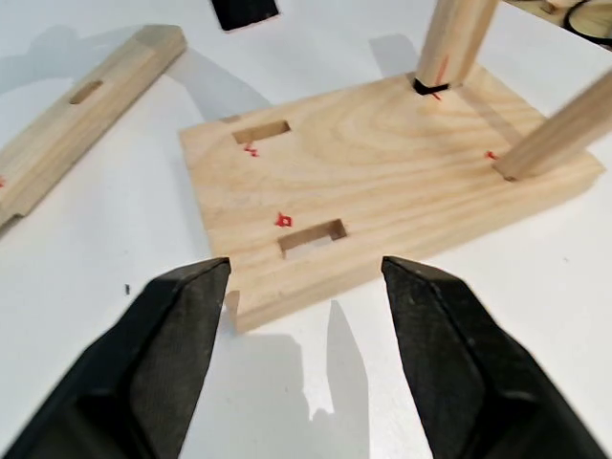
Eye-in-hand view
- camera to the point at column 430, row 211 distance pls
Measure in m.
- Approx. 0.157 m
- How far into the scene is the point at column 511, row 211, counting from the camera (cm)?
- Approx. 16.6 cm
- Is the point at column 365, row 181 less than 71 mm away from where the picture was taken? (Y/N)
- N
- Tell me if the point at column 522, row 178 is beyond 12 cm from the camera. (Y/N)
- Y
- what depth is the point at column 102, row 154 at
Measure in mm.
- Approx. 215 mm
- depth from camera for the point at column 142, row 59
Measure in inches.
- Approx. 9.5 in
